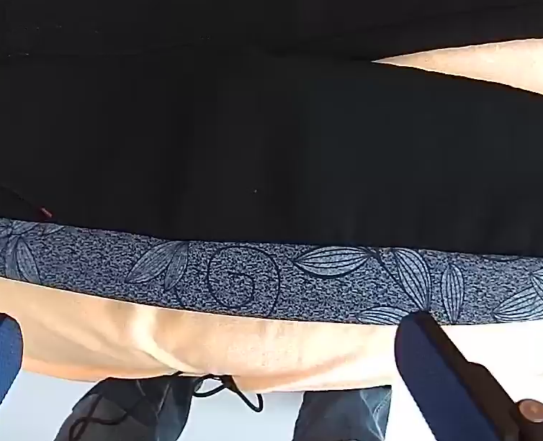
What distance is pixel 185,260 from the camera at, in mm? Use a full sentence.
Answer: The depth of pixel 185,260 is 303 millimetres.
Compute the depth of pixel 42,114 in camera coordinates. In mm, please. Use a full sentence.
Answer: Relative to the camera, pixel 42,114 sits at a depth of 304 millimetres.
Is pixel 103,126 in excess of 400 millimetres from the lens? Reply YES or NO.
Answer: NO.
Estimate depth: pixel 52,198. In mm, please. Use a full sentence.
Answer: Seen from the camera, pixel 52,198 lies at a depth of 304 millimetres.
